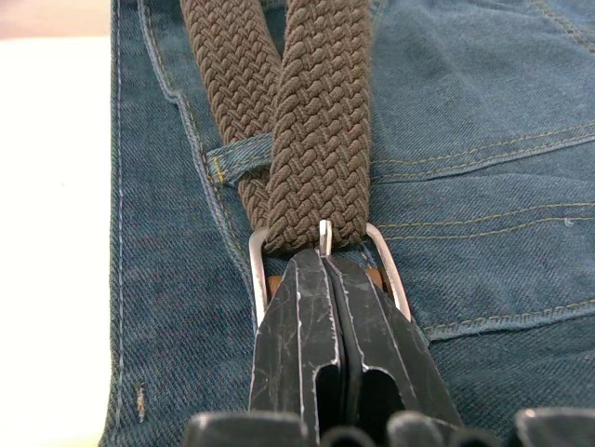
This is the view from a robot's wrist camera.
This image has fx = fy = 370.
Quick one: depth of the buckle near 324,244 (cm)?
About 9.7 centimeters
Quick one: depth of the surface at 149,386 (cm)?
About 8.7 centimeters
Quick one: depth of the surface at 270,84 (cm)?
About 12.5 centimeters
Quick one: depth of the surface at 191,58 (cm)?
About 15.6 centimeters
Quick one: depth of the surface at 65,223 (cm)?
About 11.1 centimeters
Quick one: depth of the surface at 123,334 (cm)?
About 9.3 centimeters
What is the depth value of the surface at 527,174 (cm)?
About 13.2 centimeters
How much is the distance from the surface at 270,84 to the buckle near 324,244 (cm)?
About 6.2 centimeters
